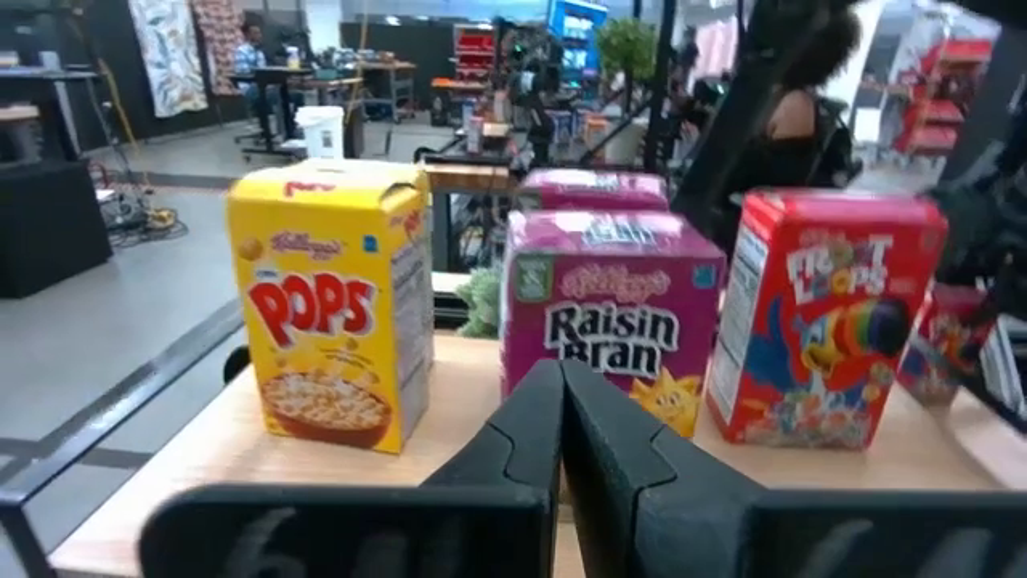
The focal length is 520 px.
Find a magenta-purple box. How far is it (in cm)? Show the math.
Location: (554, 187)
Endpoints: (519, 189), (665, 189)
Size in the image = 665 - 519 = 146 px
Real size ≈ 7.0 cm
Distance from the camera = focal length * real size / size in the image = 520 * 7.0 / 146 = 24.9 cm
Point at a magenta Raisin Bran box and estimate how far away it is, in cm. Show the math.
Location: (612, 273)
Endpoints: (501, 301), (713, 329)
Size in the image = sqrt((713 - 501)^2 + (329 - 301)^2) = 214 px
Real size ≈ 7.4 cm
Distance from the camera = focal length * real size / size in the image = 520 * 7.4 / 214 = 18.0 cm
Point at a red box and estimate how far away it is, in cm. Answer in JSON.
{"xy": [836, 249], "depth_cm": 22.6}
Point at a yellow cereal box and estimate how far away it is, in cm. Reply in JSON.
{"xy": [326, 215], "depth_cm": 21.2}
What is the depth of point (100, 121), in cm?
365.1
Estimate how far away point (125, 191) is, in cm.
341.6
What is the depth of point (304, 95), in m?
5.151
